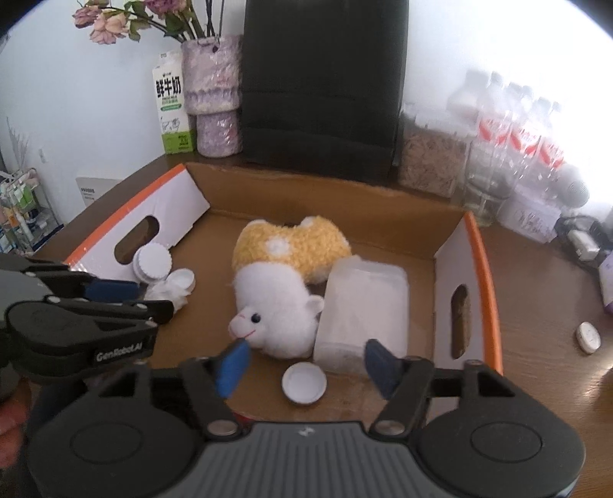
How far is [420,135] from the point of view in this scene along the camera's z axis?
353 millimetres

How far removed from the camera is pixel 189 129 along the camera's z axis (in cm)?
49.7

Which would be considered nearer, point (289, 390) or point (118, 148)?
point (289, 390)

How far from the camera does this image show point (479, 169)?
13.80 inches

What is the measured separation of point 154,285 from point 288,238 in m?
0.136

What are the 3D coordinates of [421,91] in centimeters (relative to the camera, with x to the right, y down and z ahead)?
(19.9, -32.2, 39.2)

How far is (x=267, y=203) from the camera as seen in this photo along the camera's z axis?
31.7 cm

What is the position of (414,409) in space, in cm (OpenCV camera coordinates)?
(2.7, 3.4, 6.2)

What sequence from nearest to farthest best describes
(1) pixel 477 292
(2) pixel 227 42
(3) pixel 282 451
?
(3) pixel 282 451 → (1) pixel 477 292 → (2) pixel 227 42

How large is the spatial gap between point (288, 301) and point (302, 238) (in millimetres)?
61

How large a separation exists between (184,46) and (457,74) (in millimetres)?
473

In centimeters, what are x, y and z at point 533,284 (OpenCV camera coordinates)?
(28.6, 1.1, 27.6)

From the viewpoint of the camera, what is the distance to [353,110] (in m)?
0.362

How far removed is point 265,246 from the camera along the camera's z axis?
217 mm

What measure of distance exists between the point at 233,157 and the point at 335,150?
0.679ft

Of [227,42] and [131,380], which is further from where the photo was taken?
[227,42]

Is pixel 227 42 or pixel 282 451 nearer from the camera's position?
pixel 282 451

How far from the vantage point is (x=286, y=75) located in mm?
357

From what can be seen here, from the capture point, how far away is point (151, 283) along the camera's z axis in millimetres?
247

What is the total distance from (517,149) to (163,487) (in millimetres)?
535

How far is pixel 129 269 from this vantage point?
0.242 metres

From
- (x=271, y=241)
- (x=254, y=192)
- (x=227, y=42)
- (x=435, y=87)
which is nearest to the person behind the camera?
(x=271, y=241)

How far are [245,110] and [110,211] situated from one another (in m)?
0.279
